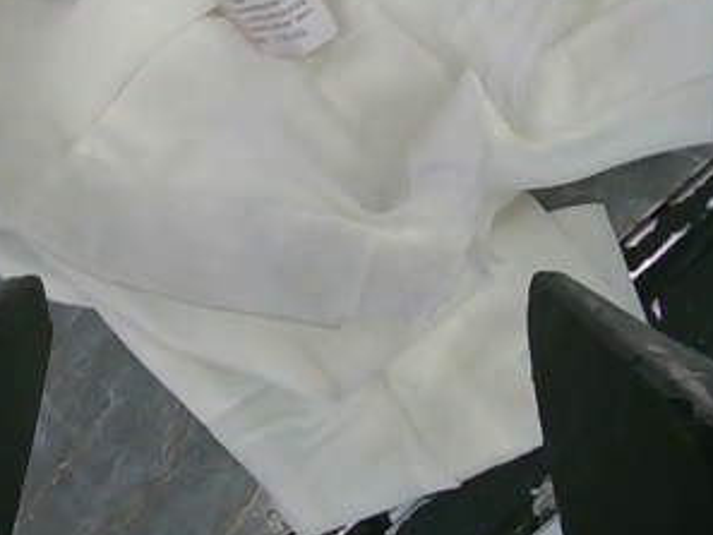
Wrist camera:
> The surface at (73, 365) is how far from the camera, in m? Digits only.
0.345
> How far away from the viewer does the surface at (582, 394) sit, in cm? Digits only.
12.4
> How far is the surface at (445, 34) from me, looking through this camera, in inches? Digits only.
10.4
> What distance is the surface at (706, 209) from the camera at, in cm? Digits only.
31.1
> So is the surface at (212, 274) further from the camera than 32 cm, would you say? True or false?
false
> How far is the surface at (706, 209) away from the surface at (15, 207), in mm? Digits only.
215
